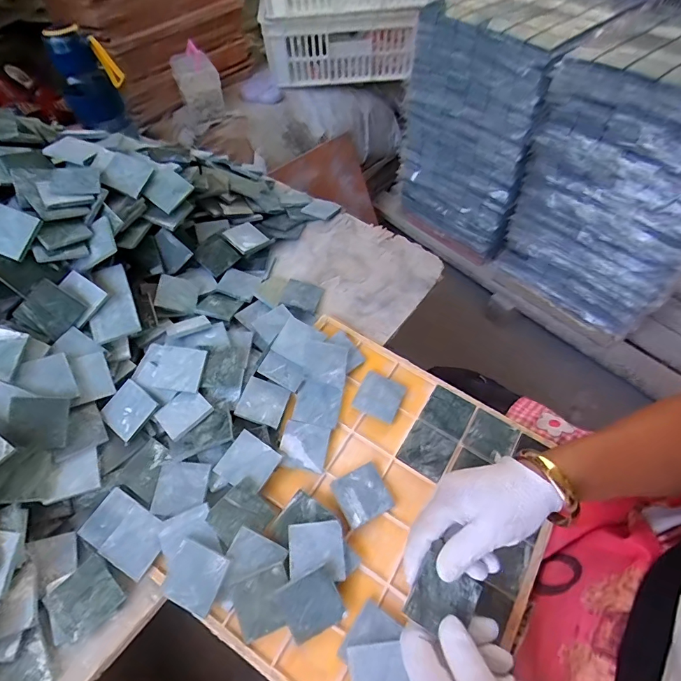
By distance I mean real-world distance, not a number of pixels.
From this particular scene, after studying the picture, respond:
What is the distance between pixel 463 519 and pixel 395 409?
0.511 feet

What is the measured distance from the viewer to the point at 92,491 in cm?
40.4

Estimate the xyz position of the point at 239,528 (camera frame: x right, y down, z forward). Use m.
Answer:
(-0.093, 0.173, 0.378)

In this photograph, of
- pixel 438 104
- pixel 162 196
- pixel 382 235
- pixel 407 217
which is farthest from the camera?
pixel 407 217

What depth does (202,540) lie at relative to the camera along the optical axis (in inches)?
14.62

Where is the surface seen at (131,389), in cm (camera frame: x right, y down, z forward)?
(-22.4, 5.2, 43.9)

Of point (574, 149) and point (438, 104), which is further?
point (438, 104)

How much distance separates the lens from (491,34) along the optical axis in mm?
882

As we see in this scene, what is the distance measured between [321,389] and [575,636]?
0.301 m

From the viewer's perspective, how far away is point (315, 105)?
1.073 metres

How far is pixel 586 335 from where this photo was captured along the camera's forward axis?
101.2 cm

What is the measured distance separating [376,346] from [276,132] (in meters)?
0.754

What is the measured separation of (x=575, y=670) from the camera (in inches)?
11.81

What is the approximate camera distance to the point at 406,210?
1.311 metres

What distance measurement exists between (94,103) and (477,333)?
3.218 ft

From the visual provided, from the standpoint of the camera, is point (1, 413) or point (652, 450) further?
point (1, 413)

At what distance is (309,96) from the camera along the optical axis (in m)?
1.059

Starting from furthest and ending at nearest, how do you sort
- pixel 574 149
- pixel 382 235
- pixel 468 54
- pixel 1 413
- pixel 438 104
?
pixel 438 104 → pixel 468 54 → pixel 574 149 → pixel 382 235 → pixel 1 413

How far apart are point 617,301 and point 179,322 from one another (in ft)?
2.982

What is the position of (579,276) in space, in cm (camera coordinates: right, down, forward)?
(55.9, -15.0, 95.8)

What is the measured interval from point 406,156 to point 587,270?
23.38 inches

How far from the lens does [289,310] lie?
1.732 ft

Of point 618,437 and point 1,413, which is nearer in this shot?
point 618,437
